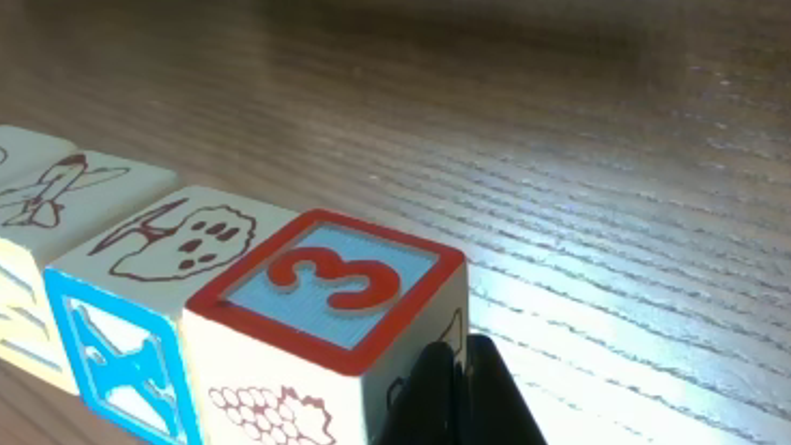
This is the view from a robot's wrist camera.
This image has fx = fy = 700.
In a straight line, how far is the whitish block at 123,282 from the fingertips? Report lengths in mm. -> roughly 49 millimetres
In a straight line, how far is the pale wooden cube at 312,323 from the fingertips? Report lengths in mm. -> roughly 20 millimetres
